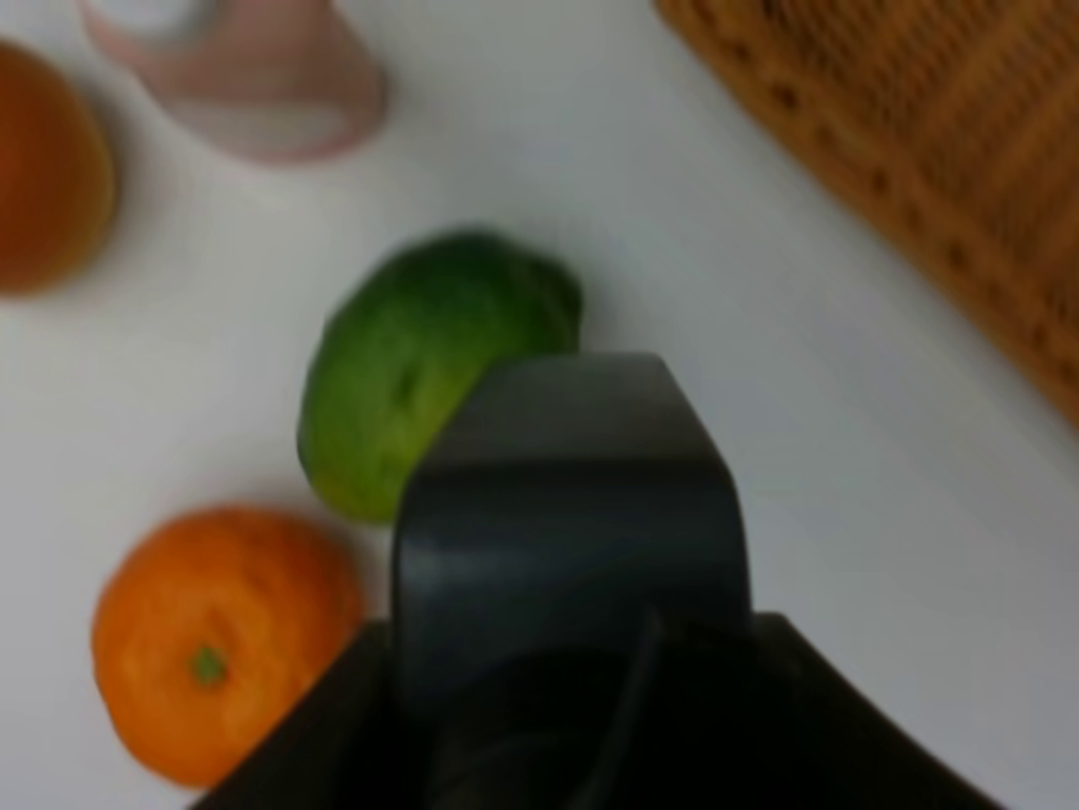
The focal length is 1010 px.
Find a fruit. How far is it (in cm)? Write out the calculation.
Location: (466, 302)
Edges: (306, 467), (537, 255)
Apparent size = sqrt((537 - 306)^2 + (467 - 255)^2) = 314 px
Actual size ≈ 8.1 cm
Depth = focal length * actual size / apparent size = 1010 * 8.1 / 314 = 26.1 cm
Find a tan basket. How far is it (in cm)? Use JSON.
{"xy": [931, 110], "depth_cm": 27.9}
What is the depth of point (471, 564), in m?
0.096
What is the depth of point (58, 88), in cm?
26.0
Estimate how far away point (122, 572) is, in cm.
25.9
